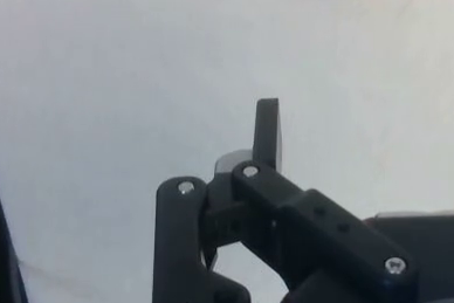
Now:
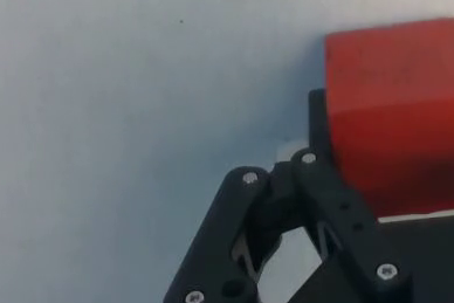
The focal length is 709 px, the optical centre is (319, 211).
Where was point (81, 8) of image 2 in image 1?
out of view
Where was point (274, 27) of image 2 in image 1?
out of view
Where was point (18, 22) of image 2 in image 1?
out of view
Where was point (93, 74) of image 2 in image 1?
out of view
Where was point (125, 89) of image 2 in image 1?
out of view
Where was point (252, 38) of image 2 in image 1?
out of view
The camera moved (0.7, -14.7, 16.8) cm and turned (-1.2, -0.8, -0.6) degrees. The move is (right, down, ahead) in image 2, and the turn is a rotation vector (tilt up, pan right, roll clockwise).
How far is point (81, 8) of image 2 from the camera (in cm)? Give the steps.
In image 1: out of view, so can't triangulate
Estimated depth ≈ 25.4 cm
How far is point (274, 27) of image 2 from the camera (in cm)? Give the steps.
In image 1: out of view, so can't triangulate
Estimated depth ≈ 25.7 cm
